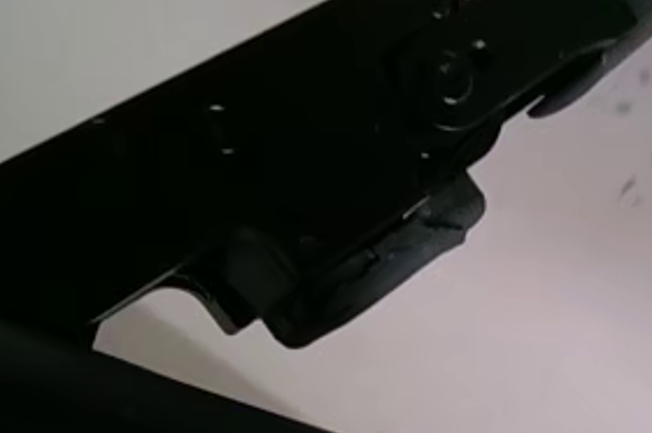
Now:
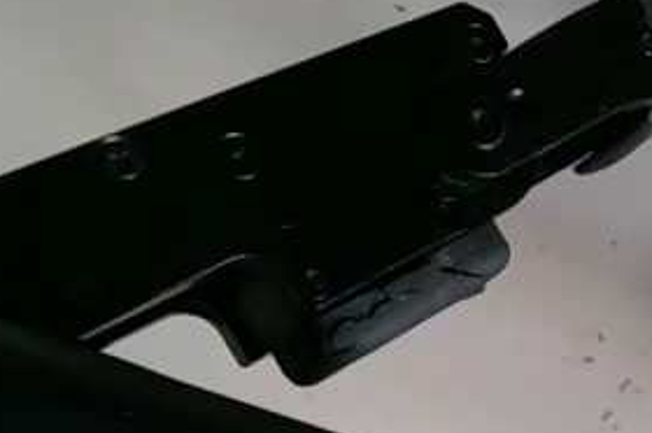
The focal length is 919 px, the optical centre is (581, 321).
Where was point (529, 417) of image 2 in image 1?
[534, 172]
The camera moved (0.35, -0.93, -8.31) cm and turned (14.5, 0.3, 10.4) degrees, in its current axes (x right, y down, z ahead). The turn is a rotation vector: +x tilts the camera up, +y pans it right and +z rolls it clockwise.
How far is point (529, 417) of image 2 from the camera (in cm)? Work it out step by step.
Same point in image 1: (534, 172)
Lens distortion: small
Without the rotation = (534, 172) rotated by (-14.5, -0.3, -10.4) degrees = (525, 416)
Parallax in x = 525 - 529 = -4 px, too small to triangulate
Depth ≈ 40.6 cm
